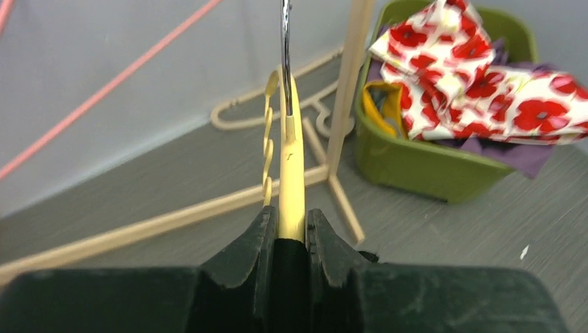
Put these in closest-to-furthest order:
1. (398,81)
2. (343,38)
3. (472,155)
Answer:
(472,155)
(398,81)
(343,38)

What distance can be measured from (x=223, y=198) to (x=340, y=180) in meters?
0.219

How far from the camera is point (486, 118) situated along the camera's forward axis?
0.481 metres

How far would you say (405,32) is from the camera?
0.531 meters

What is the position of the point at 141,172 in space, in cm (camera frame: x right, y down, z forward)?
(-29.7, 1.2, 61.5)

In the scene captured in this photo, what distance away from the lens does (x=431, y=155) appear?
1.507 ft

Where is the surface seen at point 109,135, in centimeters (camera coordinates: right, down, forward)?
(-34.5, -5.8, 58.9)

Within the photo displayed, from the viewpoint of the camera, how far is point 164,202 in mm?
582

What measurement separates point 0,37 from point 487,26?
80.6 centimetres

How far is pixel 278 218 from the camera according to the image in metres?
0.134

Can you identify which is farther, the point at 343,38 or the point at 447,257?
the point at 343,38

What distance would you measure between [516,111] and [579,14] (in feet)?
0.997

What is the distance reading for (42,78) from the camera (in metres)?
0.458

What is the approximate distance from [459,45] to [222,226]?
50.7cm

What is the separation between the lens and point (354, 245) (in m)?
0.541

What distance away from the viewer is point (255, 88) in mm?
726

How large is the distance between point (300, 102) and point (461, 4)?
0.348 metres

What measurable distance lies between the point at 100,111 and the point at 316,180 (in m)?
0.397

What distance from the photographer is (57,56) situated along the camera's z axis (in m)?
0.449

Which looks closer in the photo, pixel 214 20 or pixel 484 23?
pixel 214 20

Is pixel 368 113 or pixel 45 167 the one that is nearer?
pixel 368 113

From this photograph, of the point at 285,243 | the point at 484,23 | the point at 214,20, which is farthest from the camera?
the point at 484,23

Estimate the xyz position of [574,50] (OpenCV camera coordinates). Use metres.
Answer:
(0.542, -0.224, 0.603)
